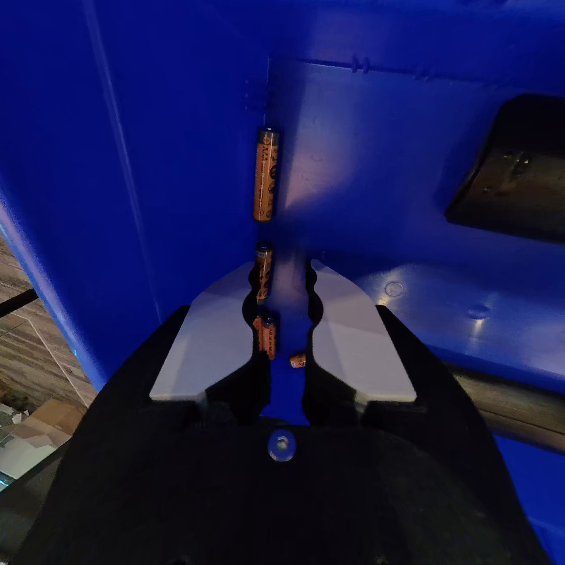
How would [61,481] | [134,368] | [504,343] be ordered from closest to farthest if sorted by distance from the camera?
[61,481]
[134,368]
[504,343]

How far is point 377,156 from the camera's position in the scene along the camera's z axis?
106 millimetres

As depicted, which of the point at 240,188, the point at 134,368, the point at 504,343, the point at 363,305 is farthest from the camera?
the point at 504,343

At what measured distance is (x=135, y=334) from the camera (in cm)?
8.3

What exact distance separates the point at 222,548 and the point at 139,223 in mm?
75

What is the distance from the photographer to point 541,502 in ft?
0.46

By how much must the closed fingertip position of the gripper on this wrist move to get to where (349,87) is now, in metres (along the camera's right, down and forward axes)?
(0.027, -0.069, -0.047)

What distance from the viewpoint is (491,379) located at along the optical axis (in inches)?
5.63

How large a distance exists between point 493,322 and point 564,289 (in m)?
0.03

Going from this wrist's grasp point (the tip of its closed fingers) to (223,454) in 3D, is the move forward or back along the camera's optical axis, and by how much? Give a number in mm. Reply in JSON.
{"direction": "back", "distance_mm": 95}

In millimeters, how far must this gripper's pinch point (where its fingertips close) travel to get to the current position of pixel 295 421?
107

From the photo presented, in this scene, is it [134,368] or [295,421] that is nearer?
[134,368]

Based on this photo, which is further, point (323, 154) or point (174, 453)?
point (323, 154)

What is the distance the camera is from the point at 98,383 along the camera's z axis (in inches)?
3.08

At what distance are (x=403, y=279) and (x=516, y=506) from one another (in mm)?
102

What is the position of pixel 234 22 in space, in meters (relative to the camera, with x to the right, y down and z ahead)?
(-0.015, -0.080, 0.073)

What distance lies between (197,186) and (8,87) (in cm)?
5.1

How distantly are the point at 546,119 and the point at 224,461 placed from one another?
0.13 m

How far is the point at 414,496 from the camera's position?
0.04 metres

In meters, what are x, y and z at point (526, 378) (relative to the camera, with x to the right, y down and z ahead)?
(0.149, 0.059, 0.145)

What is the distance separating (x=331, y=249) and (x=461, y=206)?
2.45 inches

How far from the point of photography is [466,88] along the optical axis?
87 mm

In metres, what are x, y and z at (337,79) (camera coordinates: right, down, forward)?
(0.022, -0.082, 0.096)

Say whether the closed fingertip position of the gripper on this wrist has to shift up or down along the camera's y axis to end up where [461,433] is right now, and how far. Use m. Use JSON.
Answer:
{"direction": "down", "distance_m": 0.045}

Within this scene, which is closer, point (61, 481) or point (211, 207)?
point (61, 481)

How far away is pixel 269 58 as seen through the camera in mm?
99

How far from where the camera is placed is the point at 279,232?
14.0 cm
